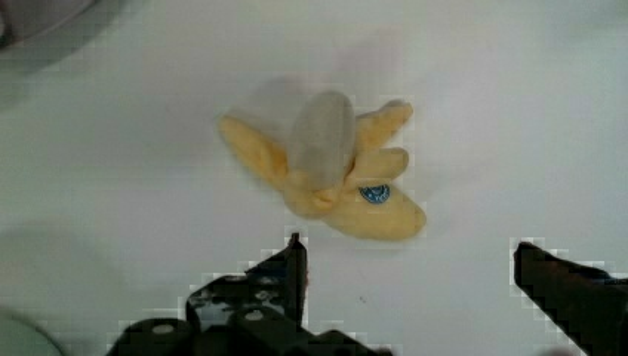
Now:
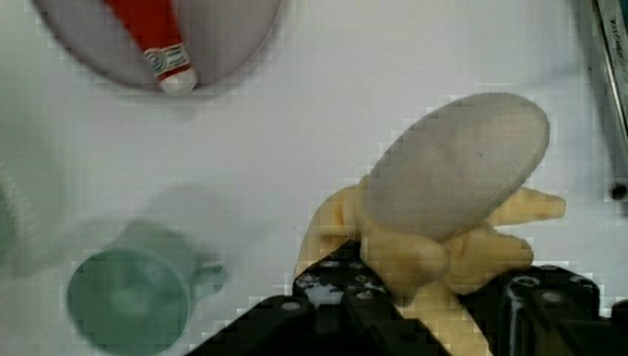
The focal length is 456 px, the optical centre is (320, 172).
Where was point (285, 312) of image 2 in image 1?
on the gripper
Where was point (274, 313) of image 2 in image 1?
on the gripper
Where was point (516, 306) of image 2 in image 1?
on the gripper
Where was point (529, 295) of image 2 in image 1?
on the gripper
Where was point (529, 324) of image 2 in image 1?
on the gripper
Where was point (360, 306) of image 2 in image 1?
on the gripper
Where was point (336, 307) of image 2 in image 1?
on the gripper
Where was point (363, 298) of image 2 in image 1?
on the gripper
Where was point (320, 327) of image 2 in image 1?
on the gripper
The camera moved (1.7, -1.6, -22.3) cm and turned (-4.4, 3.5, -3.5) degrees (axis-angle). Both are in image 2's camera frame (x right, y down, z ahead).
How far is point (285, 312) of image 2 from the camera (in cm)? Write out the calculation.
In image 1: it moves with the camera, so can't triangulate
Depth by eye ≈ 10.2 cm
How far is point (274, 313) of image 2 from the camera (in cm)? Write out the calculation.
In image 1: it moves with the camera, so can't triangulate
Depth by eye ≈ 10.2 cm
